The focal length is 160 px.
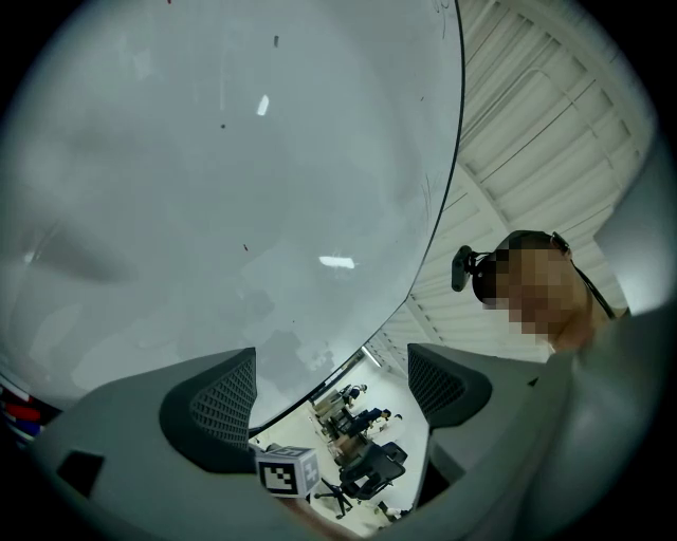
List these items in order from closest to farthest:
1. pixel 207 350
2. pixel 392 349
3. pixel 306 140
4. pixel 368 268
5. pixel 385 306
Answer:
pixel 306 140
pixel 207 350
pixel 368 268
pixel 385 306
pixel 392 349

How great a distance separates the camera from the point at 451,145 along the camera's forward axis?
0.940 ft

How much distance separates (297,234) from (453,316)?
2809 mm

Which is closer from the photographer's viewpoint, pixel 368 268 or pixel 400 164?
pixel 400 164

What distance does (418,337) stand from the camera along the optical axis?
3.08 meters

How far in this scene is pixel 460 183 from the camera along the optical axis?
3.489 feet

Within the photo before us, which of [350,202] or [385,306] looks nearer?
[350,202]

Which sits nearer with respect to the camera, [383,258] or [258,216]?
[258,216]

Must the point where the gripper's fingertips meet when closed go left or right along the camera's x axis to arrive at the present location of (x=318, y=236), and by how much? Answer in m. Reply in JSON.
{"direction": "left", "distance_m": 0.026}

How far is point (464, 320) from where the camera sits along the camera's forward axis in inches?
78.09

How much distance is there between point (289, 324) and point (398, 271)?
0.33m

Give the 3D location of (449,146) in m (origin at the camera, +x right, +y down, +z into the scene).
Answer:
(0.270, -0.303, 0.281)

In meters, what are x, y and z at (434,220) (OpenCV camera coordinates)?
(0.313, -0.165, 0.461)

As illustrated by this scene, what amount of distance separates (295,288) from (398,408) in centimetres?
527.7

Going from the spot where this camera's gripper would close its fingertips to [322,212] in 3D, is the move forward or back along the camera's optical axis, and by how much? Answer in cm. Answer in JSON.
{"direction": "forward", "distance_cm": 2.7}

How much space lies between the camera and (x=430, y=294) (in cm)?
228.3

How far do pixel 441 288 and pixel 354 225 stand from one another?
2408mm

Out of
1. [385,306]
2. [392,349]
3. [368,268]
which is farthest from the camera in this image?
[392,349]

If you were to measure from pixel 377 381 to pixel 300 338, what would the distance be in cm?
537.6

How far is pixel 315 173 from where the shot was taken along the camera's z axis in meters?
0.11

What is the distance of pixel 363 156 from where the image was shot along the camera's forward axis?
135 millimetres

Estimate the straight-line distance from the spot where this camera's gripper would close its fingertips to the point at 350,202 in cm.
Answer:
13.2

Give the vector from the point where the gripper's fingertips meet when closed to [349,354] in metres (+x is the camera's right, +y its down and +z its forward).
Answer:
(0.034, 0.252, 0.429)

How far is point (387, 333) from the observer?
13.459 ft

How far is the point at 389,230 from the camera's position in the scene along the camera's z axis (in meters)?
0.26

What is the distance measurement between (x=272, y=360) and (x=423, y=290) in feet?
8.52

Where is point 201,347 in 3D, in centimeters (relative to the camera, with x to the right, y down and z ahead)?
(-12.8, 7.2, 11.3)
